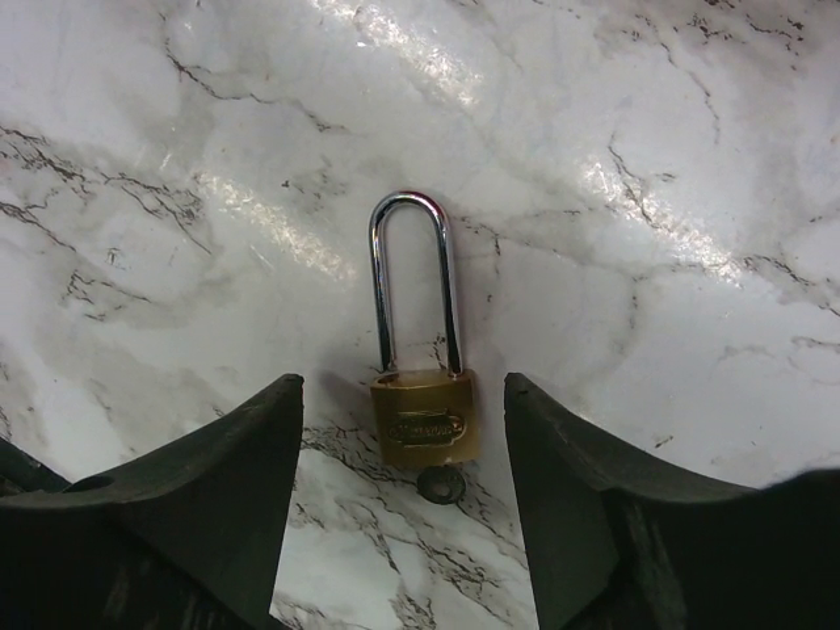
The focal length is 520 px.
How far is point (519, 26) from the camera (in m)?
0.132
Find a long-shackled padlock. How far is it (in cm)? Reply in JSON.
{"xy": [424, 407], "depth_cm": 15.0}
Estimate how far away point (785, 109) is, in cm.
13.0
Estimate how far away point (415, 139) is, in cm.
14.2
